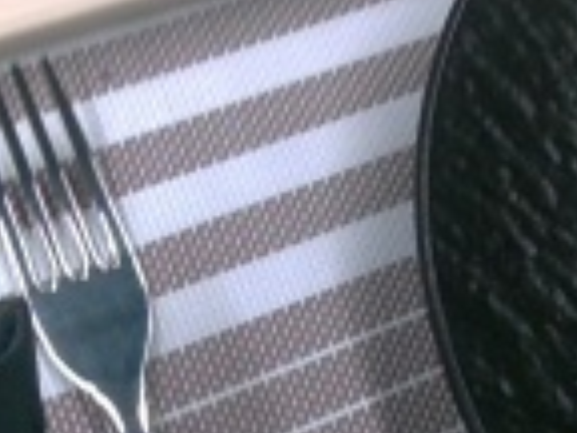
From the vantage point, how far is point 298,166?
18.8cm

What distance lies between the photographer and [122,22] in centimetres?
19.2

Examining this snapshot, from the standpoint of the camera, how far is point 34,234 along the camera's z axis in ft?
0.576

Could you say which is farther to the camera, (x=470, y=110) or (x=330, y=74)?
(x=330, y=74)

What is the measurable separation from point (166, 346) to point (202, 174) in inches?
1.45

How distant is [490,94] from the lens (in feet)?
0.577

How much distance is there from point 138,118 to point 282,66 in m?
0.033

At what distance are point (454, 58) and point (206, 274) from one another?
66mm

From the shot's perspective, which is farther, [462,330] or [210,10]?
[210,10]

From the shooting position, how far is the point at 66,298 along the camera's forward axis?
173 mm

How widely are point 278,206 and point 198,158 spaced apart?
0.020 meters

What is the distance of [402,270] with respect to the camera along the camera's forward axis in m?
0.184

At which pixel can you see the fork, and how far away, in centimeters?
(98, 330), 17.2 centimeters

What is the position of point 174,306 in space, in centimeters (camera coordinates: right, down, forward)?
(-2.3, 1.8, 17.7)

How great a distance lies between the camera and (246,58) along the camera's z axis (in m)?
0.193

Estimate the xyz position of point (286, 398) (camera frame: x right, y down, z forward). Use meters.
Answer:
(0.000, 0.037, 0.174)

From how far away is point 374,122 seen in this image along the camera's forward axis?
193 mm
